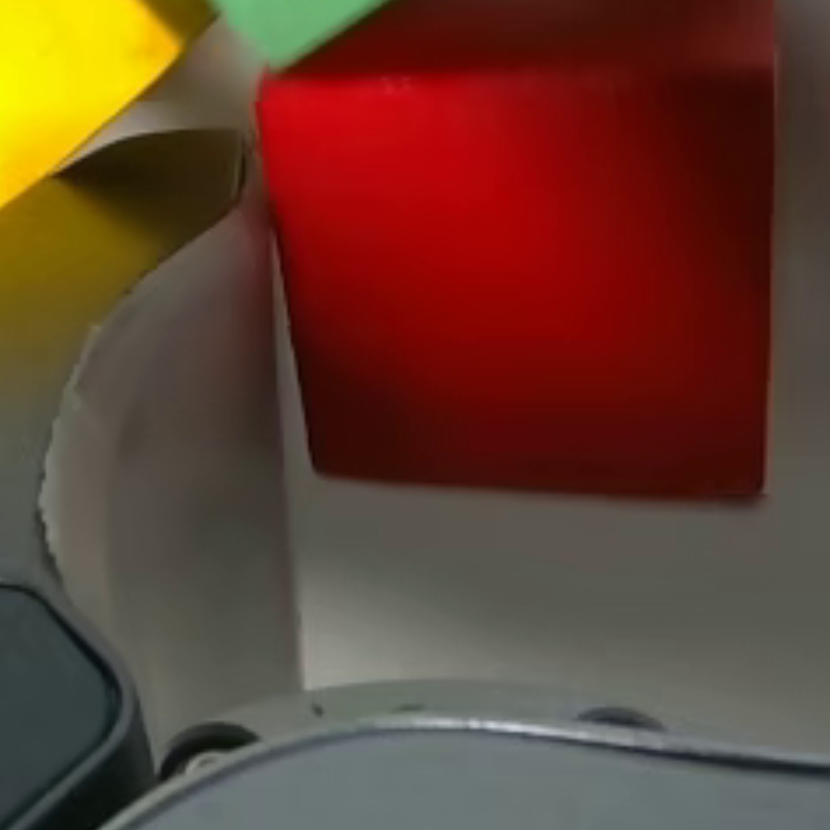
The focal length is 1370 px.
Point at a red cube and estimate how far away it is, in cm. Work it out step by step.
Location: (523, 173)
Edges: (274, 210), (772, 210)
Apparent size = 772 − 274 = 498 px
Real size ≈ 4.0 cm
Distance = focal length × real size ÷ apparent size = 1370 × 4.0 ÷ 498 = 11.0 cm
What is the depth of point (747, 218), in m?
0.11
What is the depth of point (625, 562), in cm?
17.4
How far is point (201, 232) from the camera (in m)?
0.10
